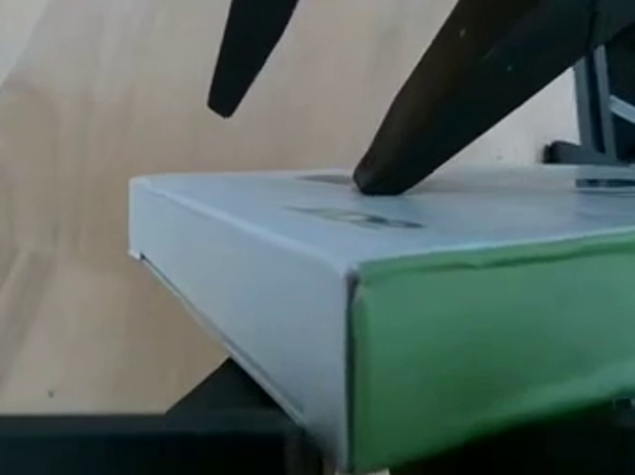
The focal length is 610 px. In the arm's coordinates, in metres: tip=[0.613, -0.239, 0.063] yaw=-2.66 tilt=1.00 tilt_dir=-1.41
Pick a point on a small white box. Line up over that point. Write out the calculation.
Small white box: pixel (527, 319)
Going straight down, the gripper lands at: (239, 353)
Error right in the image ≈ -0.012 m (measured in the arm's xy plane; from this camera angle, the point appears right of the landing spot)
Error up in the image ≈ -0.025 m (measured in the arm's xy plane; from this camera angle, the point appears above the landing spot)
Image right, in the arm's axes = (cos(yaw), sin(yaw)) = (cos(-2.66), sin(-2.66)) = (-0.886, -0.463)
Image up, in the arm's axes = (-sin(yaw), cos(yaw)) = (0.463, -0.886)
Move = error right * image right + error up * image up = -0.012 * (-0.886, -0.463) + (-0.025) * (0.463, -0.886) = (-0.001, 0.028) m
New position = tip + move = (0.613, -0.239) + (-0.001, 0.028) = (0.612, -0.211) m
Distance to move = sqrt((-0.001)^2 + 0.028^2) = 0.028 m
Lined up already (within 0.02 m)? 0.028 >= 0.02, so no
